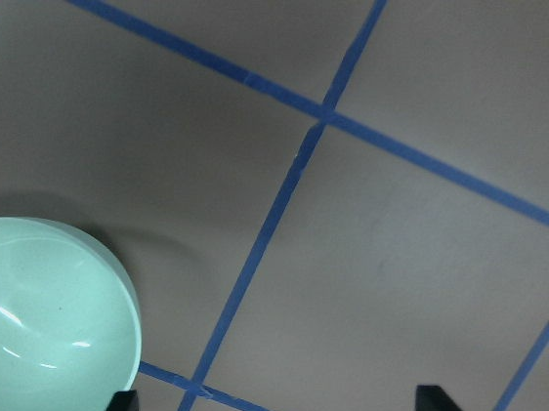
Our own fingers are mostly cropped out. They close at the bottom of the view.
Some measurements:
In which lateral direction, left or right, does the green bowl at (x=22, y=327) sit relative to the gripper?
Looks like left.

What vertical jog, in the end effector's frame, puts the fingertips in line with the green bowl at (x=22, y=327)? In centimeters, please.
The gripper should go 3.1 centimeters down.

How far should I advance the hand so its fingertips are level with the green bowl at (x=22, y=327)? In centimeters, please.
17.3 centimeters.

